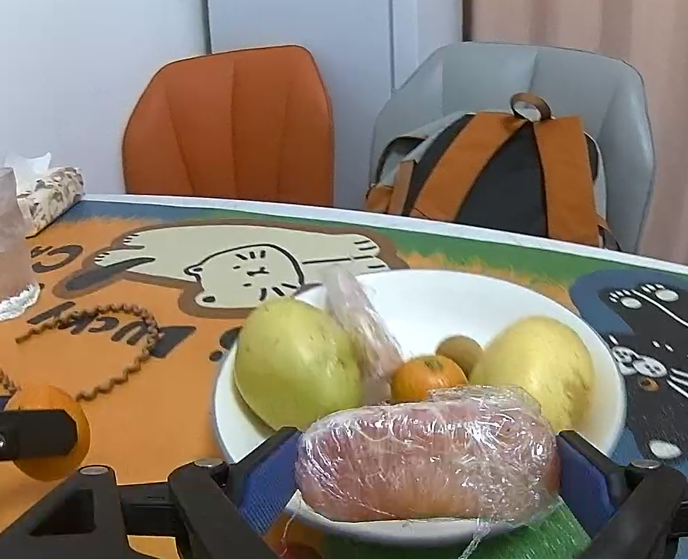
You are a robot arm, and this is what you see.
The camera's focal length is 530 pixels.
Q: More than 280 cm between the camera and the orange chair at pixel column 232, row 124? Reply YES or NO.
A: NO.
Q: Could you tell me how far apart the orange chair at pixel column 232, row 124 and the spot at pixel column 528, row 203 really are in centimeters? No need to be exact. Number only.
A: 73
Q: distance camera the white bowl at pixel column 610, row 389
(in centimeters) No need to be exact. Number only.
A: 23
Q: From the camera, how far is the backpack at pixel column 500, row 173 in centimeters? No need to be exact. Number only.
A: 71
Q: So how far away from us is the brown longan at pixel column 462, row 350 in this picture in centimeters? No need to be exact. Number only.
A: 28
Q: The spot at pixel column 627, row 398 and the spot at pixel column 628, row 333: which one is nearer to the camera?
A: spot at pixel column 627, row 398
